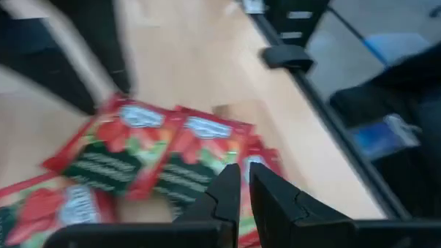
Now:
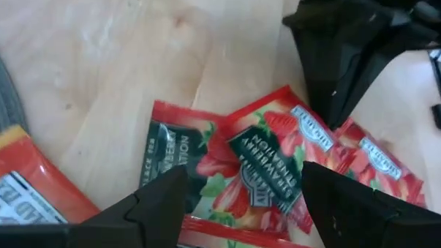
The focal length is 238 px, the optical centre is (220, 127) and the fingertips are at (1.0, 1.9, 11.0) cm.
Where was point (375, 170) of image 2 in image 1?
[202, 139]
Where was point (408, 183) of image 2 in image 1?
[242, 134]
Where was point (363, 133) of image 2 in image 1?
[189, 114]
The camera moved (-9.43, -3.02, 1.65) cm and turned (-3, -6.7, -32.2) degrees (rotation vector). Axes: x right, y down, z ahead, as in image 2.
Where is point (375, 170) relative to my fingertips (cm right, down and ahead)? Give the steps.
Match in image 1: (202, 139)
Lens distortion: small
With the camera's turn undone = (202, 139) rotated by (3, 6.7, 32.2) degrees = (228, 123)
Parallax in x = 228 - 375 = -147 px
Pixels from centre = 228 - 220 = 8 px
Depth = (focal length × move right - pixels from centre × move ahead) / parallax = (238 × (-9.43) - 8 × 1.65) / (-147) = (-2244.34 - 13.2) / (-147) = -2257.54 / (-147) = 15.4 cm
Right of the camera = (x - centre x) × depth / focal length = (375 - 220) × 15.4 / 238 = 10.0 cm
Down from the camera = (y - centre y) × depth / focal length = (170 - 127) × 15.4 / 238 = 2.8 cm
From the fingertips = (right, down, depth) - fingertips = (10.0, 2.8, 15.4) - (1.0, 1.9, 11.0) = (9.0, 0.9, 4.4) cm
Between the fingers? no
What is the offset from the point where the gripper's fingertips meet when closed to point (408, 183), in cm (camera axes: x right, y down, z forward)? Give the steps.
Match in image 1: (242, 134)
Lens distortion: small
With the camera's turn undone = (242, 134) rotated by (3, 6.7, 32.2) degrees = (265, 141)
Parallax in x = 265 - 408 = -143 px
Pixels from centre = 265 - 220 = 45 px
Depth = (focal length × move right - pixels from centre × move ahead) / parallax = (238 × (-9.43) - 45 × 1.65) / (-143) = (-2244.34 - 74.25) / (-143) = -2318.59 / (-143) = 16.2 cm
Right of the camera ≈ 13.0 cm
Down from the camera ≈ 3.8 cm
From the fingertips = (right, down, depth) - fingertips = (13.0, 3.8, 16.2) - (1.0, 1.9, 11.0) = (12.0, 1.9, 5.2) cm
Between the fingers? no
